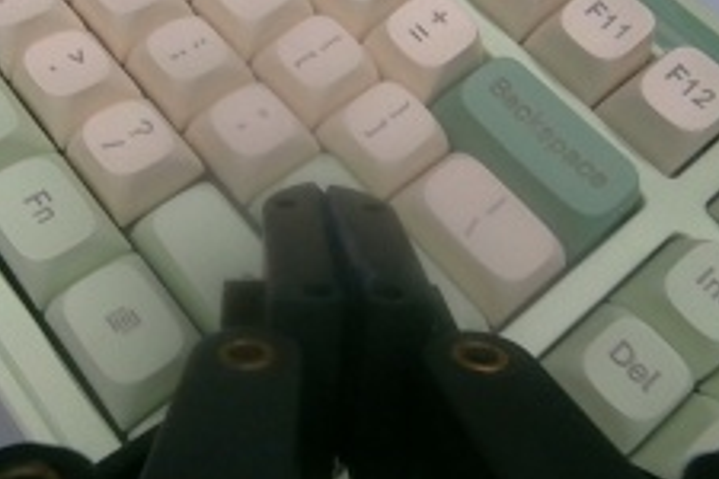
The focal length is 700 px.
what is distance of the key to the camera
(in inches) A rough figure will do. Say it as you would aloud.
four inches

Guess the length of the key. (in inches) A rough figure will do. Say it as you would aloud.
one inch

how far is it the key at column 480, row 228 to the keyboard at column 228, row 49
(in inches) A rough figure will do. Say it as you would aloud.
two inches

